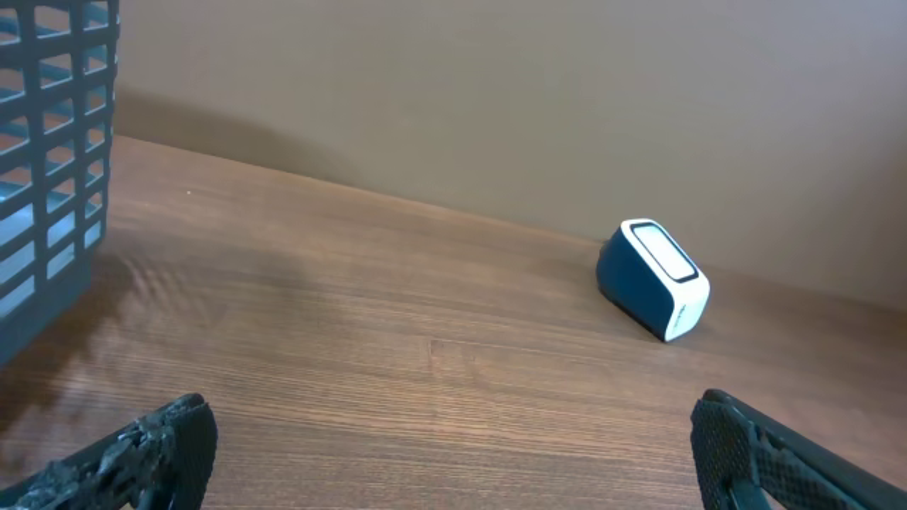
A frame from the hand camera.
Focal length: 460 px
- Which way should you move, and how far in each direction, so you point directly at the basket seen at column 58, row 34? A rough figure will do.
- Left by 180 mm and up by 71 mm
- So how far away from us is the basket in this picture? A rough figure will do.
- About 208 mm
